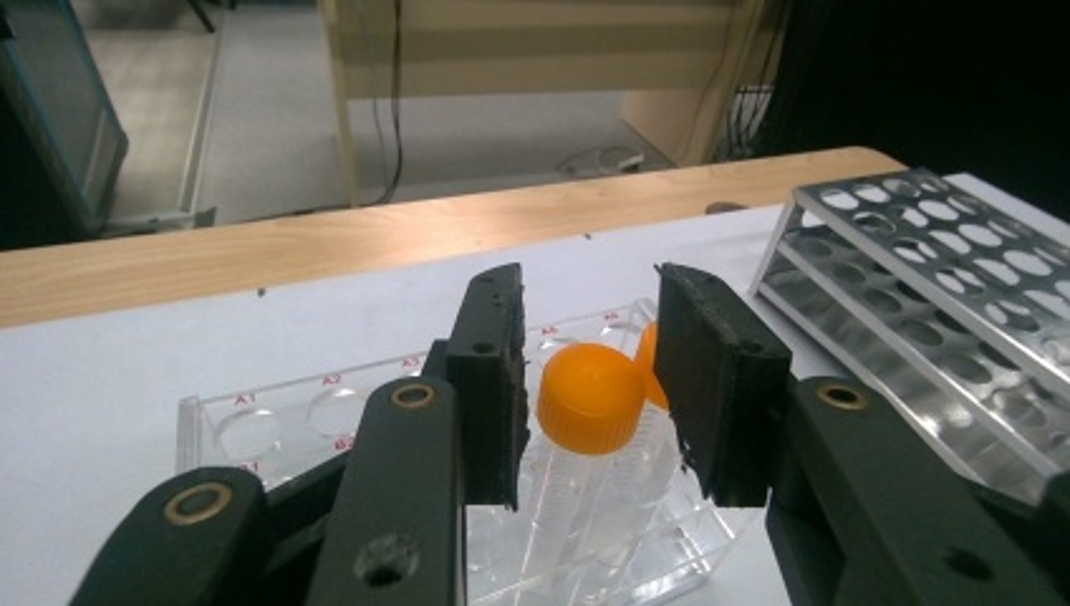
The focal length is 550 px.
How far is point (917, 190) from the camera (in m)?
0.30
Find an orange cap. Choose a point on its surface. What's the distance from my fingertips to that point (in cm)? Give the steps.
Where the fingertips would meet: pixel (583, 312), depth ≈ 11.2 cm
Orange cap: pixel (586, 400), depth ≈ 10.4 cm
Forward = object depth - fingertip depth = 10.4 - 11.2 = -0.8 cm
Right of the fingertips ≈ 0.0 cm
Down from the fingertips ≈ 1.6 cm
Total distance = √(forward² + right² + down²) = √((-0.8)² + 0.0² + 1.6²) = 1.8 cm
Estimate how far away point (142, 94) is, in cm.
206.3
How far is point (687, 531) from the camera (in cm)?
21.0
